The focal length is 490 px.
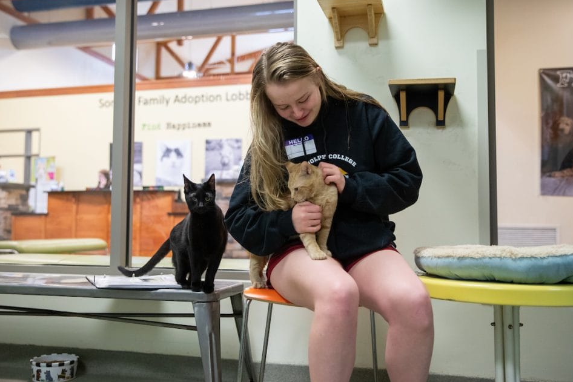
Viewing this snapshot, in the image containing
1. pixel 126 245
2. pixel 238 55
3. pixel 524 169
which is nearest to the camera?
pixel 126 245

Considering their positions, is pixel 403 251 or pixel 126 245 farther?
pixel 126 245

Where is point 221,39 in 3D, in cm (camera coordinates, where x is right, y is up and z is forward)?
(-65, 150, 490)

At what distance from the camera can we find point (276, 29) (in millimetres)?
3678

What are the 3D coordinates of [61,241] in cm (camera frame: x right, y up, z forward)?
(-164, -37, 359)

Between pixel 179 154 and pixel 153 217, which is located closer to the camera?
pixel 153 217

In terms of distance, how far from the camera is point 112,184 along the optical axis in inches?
91.5

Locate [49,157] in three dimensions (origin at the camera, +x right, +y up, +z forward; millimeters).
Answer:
(-2707, 388, 5624)

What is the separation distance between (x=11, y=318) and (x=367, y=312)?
1.70 m

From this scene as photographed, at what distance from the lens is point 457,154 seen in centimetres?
195

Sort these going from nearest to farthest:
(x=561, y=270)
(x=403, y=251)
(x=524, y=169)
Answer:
(x=561, y=270) < (x=403, y=251) < (x=524, y=169)

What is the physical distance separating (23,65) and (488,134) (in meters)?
5.17

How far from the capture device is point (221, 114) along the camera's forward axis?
5568mm

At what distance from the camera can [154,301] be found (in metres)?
2.22

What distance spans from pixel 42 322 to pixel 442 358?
5.96 ft

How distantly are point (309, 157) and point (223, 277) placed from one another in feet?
3.23

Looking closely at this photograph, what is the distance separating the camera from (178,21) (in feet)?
14.1

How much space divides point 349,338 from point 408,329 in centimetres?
13

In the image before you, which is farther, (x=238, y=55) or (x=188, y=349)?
(x=238, y=55)

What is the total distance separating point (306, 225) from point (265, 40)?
314cm

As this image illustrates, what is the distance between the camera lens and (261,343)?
2.09m

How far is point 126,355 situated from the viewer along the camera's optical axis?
2226 mm

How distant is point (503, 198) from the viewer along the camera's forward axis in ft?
13.8
